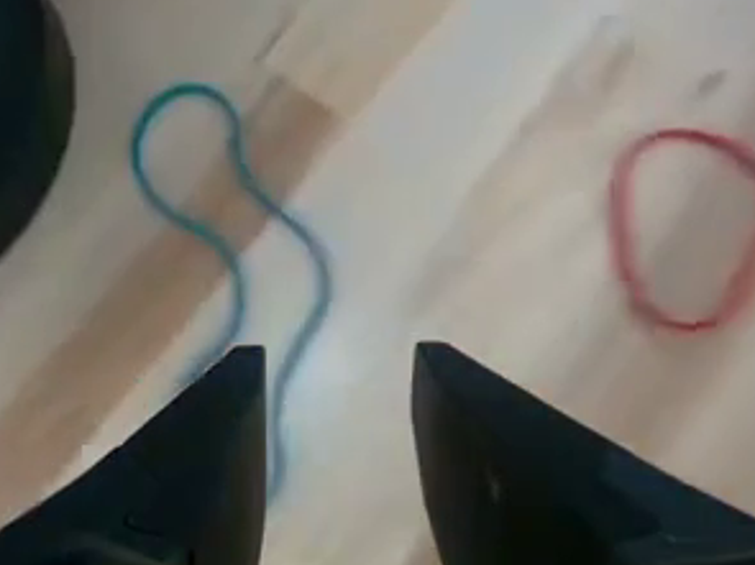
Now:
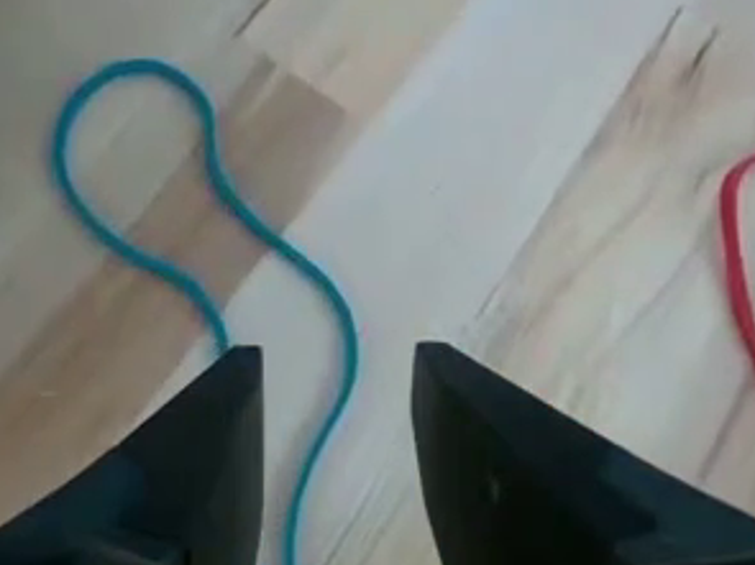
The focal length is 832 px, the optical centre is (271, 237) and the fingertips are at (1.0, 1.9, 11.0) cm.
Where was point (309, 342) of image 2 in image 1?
[296, 281]
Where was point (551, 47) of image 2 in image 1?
[497, 55]
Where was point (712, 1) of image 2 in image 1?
[638, 7]
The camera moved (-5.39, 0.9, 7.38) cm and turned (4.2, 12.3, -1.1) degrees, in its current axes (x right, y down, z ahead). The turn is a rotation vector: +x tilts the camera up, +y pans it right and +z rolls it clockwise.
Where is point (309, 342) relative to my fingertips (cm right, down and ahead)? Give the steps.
Same point in image 1: (296, 281)
Lens distortion: small
Corrected for the turn = (296, 281) rotated by (-4.2, -12.3, 1.1) degrees = (114, 343)
Shift in x = 114 - 309 = -195 px
Pixels from centre = 114 - 271 = -157 px
Depth = (focal length × move right - pixels from centre × move ahead) / shift = (832 × (-5.39) - (-157) × 7.38) / (-195) = (-4484.48 - (-1158.66)) / (-195) = -3325.82 / (-195) = 17.1 cm
Right of the camera = (x - centre x) × depth / focal length = (309 - 271) × 17.1 / 832 = 0.8 cm
Down from the camera = (y - centre y) × depth / focal length = (342 - 237) × 17.1 / 832 = 2.2 cm
From the fingertips = (right, down, depth) - fingertips = (0.8, 2.2, 17.1) - (1.0, 1.9, 11.0) = (-0.2, 0.3, 6.1) cm
If I closed now, would that point be between the fingertips? no
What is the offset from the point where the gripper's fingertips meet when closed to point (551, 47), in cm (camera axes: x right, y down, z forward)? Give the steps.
Same point in image 1: (497, 55)
Lens distortion: small
Corrected for the turn = (497, 55) rotated by (-4.2, -12.3, 1.1) degrees = (314, 126)
Shift in x = 314 - 551 = -237 px
Pixels from centre = 314 - 271 = 43 px
Depth = (focal length × move right - pixels from centre × move ahead) / shift = (832 × (-5.39) - 43 × 7.38) / (-237) = (-4484.48 - 317.34) / (-237) = -4801.82 / (-237) = 20.3 cm
Right of the camera = (x - centre x) × depth / focal length = (551 - 271) × 20.3 / 832 = 6.8 cm
Down from the camera = (y - centre y) × depth / focal length = (47 - 237) × 20.3 / 832 = -4.6 cm
From the fingertips = (right, down, depth) - fingertips = (6.8, -4.6, 20.3) - (1.0, 1.9, 11.0) = (5.8, -6.5, 9.3) cm
If I closed now, would that point be between the fingertips? no
